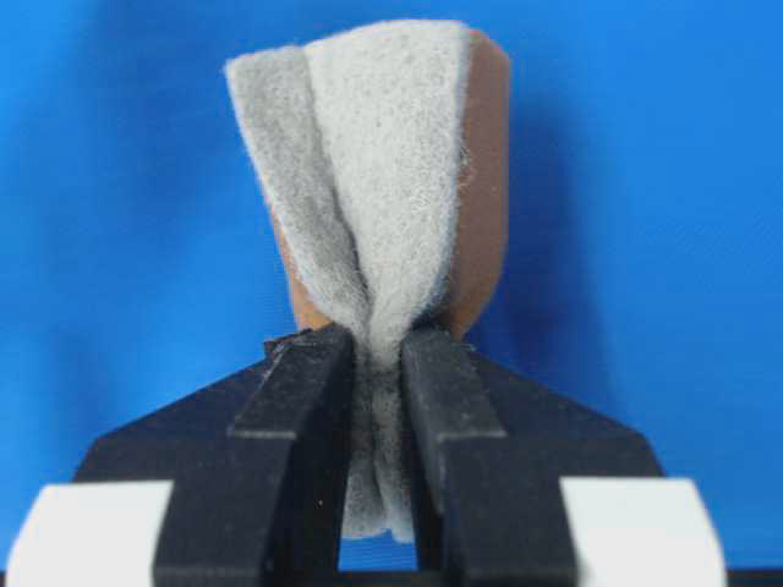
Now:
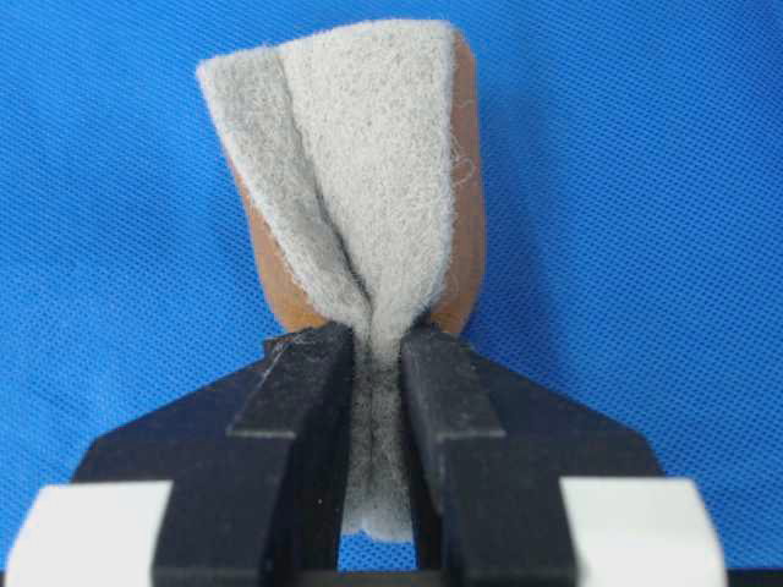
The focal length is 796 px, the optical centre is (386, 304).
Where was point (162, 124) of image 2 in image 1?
[632, 113]
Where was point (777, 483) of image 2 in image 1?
out of view
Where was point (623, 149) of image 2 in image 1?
out of view
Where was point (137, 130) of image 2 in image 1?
[607, 118]
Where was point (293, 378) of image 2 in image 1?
on the gripper
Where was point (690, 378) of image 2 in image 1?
out of view
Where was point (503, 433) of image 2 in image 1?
on the gripper
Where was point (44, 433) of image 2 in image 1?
hidden
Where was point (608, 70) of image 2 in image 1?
out of view
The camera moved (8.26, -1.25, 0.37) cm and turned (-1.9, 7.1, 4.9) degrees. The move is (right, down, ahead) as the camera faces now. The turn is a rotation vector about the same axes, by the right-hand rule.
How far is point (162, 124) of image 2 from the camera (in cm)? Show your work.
In image 1: (632, 113)
Lens distortion: small
Without the rotation = (632, 113) rotated by (1.9, -7.1, -4.9) degrees = (511, 75)
Parallax in x = 511 − 162 = 349 px
Pixels from centre = 511 − 386 = 125 px
Depth = (focal length × move right − pixels from centre × move ahead) ÷ parallax = (796 × 8.26 − 125 × 0.37) ÷ 349 = (6574.96 − 46.25) ÷ 349 = 6528.71 ÷ 349 = 18.7 cm
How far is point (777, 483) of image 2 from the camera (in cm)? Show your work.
In image 1: out of view, so can't triangulate
Estimated depth ≈ 17.4 cm
